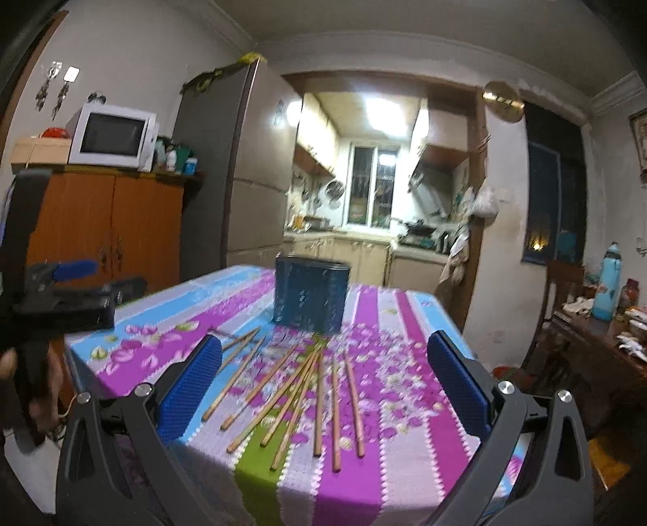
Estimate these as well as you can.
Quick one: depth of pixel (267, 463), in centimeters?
Around 18.0 cm.
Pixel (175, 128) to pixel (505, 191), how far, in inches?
Somewhere around 86.3 in.
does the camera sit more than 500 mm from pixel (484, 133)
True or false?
True
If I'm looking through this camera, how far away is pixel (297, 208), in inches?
Approximately 130.9 in.
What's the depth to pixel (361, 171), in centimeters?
Somewhere near 369.5 cm.
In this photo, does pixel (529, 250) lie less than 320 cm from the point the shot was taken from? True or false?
True
